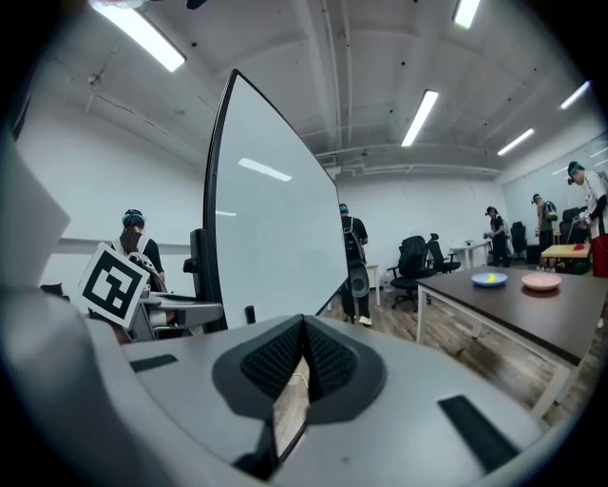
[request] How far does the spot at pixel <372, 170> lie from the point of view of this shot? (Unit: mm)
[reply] about 2852 mm
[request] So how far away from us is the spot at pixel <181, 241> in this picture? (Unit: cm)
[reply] about 202.5 cm
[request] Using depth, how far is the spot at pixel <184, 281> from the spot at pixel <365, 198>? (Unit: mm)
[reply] about 4120 mm
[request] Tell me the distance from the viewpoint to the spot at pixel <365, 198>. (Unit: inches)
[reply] about 126.2 in
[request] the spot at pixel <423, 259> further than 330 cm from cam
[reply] no
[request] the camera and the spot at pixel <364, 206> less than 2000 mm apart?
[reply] no
